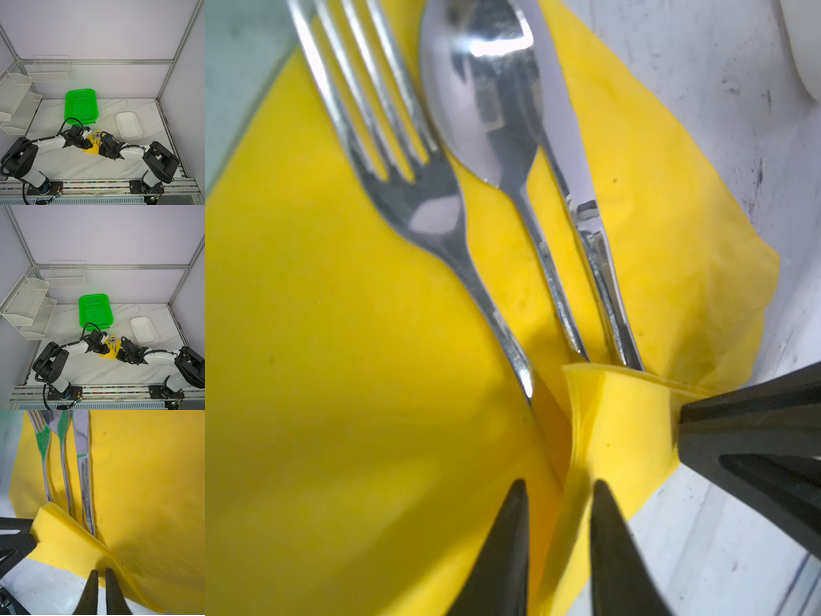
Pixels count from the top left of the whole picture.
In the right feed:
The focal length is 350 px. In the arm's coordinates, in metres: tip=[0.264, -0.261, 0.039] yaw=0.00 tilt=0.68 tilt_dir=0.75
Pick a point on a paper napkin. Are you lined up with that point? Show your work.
Paper napkin: pixel (293, 374)
Going straight down, the gripper lands at: (525, 470)
Error right in the picture ≈ -0.059 m
Error up in the picture ≈ 0.036 m
Picture right, in the arm's axes = (cos(yaw), sin(yaw)) = (cos(0.00), sin(0.00)) = (1.000, 0.000)
Picture up, in the arm's axes = (-sin(yaw), cos(yaw)) = (0.000, 1.000)
Move = error right · picture right + error up · picture up = -0.059 · (1.000, 0.000) + 0.036 · (0.000, 1.000) = (-0.059, 0.036) m
Target = tip + move = (0.264, -0.261) + (-0.059, 0.036) = (0.205, -0.225) m
Length of the move = √((-0.059)² + 0.036²) = 0.069 m
Lined up (within 0.02 m)? 0.069 ≥ 0.02, so no
